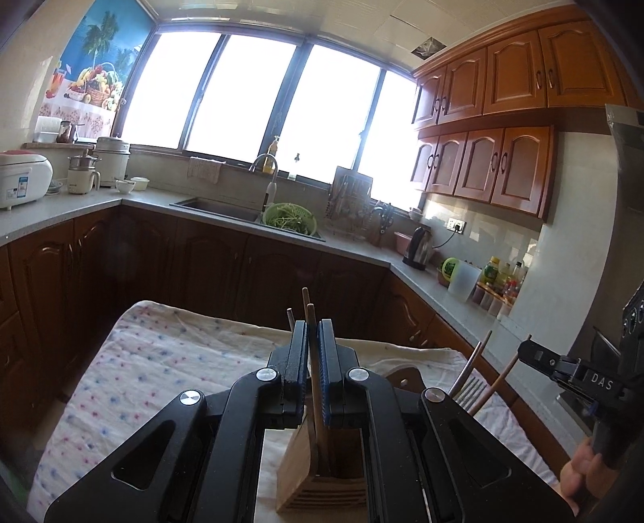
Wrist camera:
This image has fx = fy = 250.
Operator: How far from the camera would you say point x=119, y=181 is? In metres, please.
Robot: 1.00
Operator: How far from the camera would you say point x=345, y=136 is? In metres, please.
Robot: 1.68
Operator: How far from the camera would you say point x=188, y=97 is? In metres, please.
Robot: 1.41
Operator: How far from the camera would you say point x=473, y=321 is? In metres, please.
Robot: 0.72
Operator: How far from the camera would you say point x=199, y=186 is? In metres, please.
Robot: 1.48
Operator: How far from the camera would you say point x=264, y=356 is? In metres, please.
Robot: 0.40
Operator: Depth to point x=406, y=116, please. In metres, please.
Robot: 1.61
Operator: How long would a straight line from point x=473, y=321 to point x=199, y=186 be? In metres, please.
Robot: 1.67
